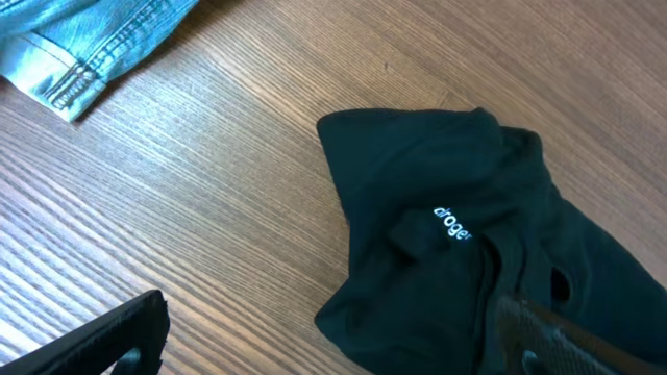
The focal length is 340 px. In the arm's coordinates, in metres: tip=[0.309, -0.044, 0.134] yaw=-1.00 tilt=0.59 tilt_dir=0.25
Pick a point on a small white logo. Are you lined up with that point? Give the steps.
Small white logo: pixel (452, 225)
Where the gripper would land: (288, 255)
Gap right in the picture ~ 0.110 m
Gap up in the picture ~ 0.023 m
Picture right, in the arm's axes = (cos(yaw), sin(yaw)) = (cos(-1.00), sin(-1.00)) = (0.540, -0.841)
Picture up, in the arm's axes = (-sin(yaw), cos(yaw)) = (0.841, 0.540)
Move = gap right * picture right + gap up * picture up = 0.110 * (0.540, -0.841) + 0.023 * (0.841, 0.540) = (0.079, -0.080) m
Target = tip + move = (0.309, -0.044) + (0.079, -0.080) = (0.388, -0.124) m
Distance to move = sqrt(0.079**2 + (-0.080)**2) = 0.112 m
Lined up (within 0.02 m)? 0.112 >= 0.02, so no
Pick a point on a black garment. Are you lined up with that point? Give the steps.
Black garment: pixel (424, 161)
Where the gripper would land: (288, 255)
Gap right in the picture ~ 0.087 m
Gap up in the picture ~ 0.065 m
Picture right, in the arm's axes = (cos(yaw), sin(yaw)) = (cos(-1.00), sin(-1.00)) = (0.540, -0.841)
Picture up, in the arm's axes = (-sin(yaw), cos(yaw)) = (0.841, 0.540)
Move = gap right * picture right + gap up * picture up = 0.087 * (0.540, -0.841) + 0.065 * (0.841, 0.540) = (0.102, -0.038) m
Target = tip + move = (0.309, -0.044) + (0.102, -0.038) = (0.411, -0.082) m
Distance to move = sqrt(0.102**2 + (-0.038)**2) = 0.109 m
Lined up (within 0.02 m)? 0.109 >= 0.02, so no
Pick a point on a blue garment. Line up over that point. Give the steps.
Blue garment: pixel (75, 42)
Where the gripper would land: (288, 255)
Gap right in the picture ~ -0.135 m
Gap up in the picture ~ 0.132 m
Picture right, in the arm's axes = (cos(yaw), sin(yaw)) = (cos(-1.00), sin(-1.00)) = (0.540, -0.841)
Picture up, in the arm's axes = (-sin(yaw), cos(yaw)) = (0.841, 0.540)
Move = gap right * picture right + gap up * picture up = -0.135 * (0.540, -0.841) + 0.132 * (0.841, 0.540) = (0.038, 0.185) m
Target = tip + move = (0.309, -0.044) + (0.038, 0.185) = (0.347, 0.141) m
Distance to move = sqrt(0.038**2 + 0.185**2) = 0.189 m
Lined up to begin with (within 0.02 m)? 0.189 >= 0.02, so no
